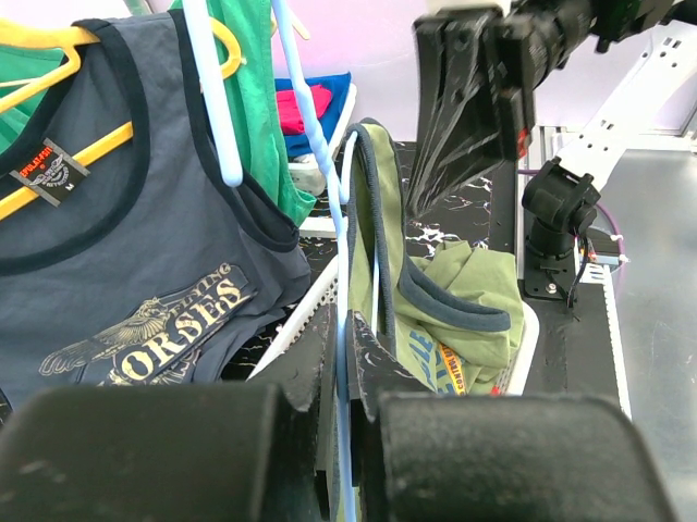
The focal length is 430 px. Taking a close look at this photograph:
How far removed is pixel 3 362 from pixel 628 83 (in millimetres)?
724

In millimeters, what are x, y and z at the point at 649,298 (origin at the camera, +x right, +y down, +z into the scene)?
(414, 46, 581)

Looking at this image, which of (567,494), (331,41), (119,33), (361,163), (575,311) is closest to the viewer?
(567,494)

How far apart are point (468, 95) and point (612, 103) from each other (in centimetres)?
35.6

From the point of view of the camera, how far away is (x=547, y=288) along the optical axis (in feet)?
1.967

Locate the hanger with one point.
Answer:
(316, 141)

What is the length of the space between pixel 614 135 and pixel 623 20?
0.770ft

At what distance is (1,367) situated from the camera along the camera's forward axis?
383 mm

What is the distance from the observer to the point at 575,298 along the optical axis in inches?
23.10

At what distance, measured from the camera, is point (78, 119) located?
1.155 feet

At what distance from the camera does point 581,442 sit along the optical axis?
0.032 metres

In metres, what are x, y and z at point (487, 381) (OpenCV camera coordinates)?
(0.143, 0.122, 0.442)

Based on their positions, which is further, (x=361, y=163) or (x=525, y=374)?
(x=525, y=374)

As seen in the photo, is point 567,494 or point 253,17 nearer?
point 567,494

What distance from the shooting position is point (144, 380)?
513mm

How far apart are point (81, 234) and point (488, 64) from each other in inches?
14.77

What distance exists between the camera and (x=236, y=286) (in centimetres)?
56.5

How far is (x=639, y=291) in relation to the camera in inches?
23.18
